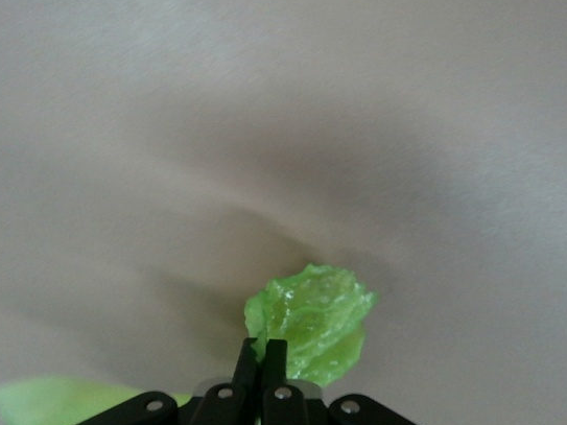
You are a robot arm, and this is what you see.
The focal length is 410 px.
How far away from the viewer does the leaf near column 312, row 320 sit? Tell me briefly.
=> The camera is 173 millimeters from the leaf near column 312, row 320.
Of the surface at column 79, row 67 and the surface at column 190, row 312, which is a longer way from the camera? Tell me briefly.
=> The surface at column 190, row 312 is further away.
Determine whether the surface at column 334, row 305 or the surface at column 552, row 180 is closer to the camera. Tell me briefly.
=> The surface at column 334, row 305, by the look of it.
